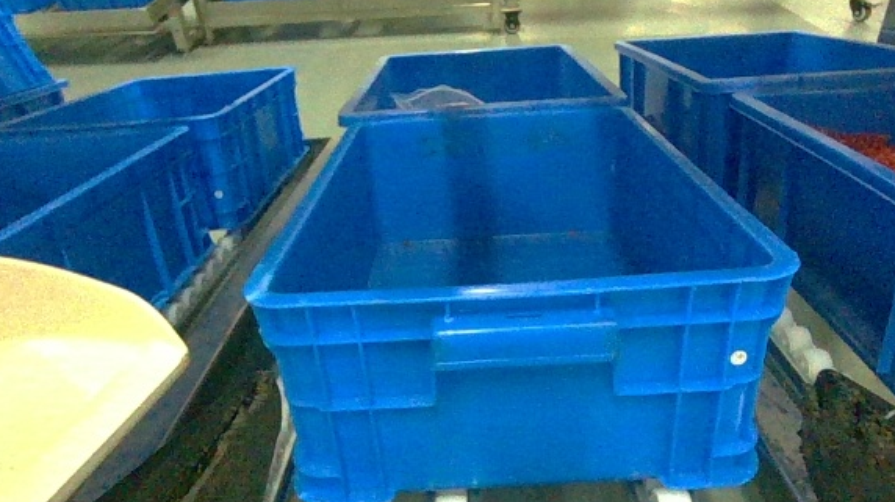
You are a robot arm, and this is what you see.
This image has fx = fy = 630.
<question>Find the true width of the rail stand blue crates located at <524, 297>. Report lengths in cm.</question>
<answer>29.7 centimetres</answer>
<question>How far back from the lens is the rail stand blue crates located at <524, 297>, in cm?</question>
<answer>34.3 centimetres</answer>
